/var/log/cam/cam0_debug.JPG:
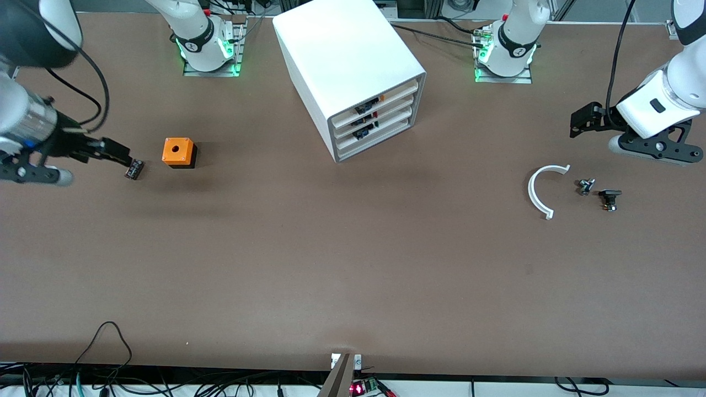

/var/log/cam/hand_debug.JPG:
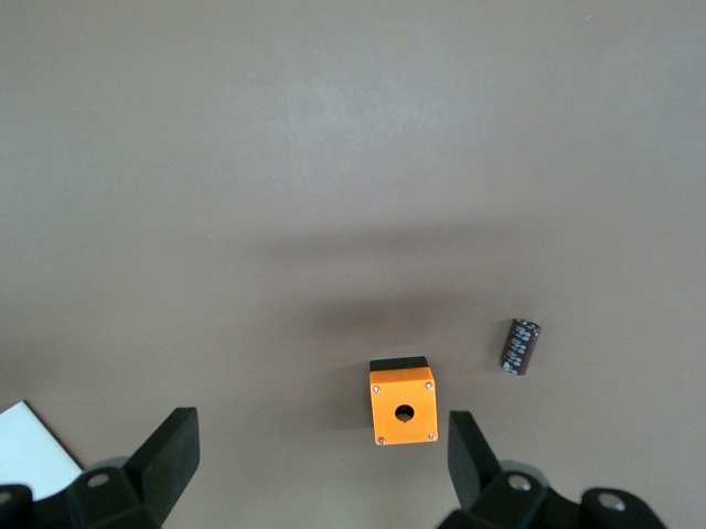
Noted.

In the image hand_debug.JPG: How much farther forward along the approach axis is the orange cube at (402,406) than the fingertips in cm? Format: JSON {"result_cm": 31.8}
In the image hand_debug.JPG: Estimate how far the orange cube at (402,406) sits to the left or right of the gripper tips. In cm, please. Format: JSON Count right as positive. {"right_cm": 6.8}
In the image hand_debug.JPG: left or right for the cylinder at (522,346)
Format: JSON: {"result": "right"}
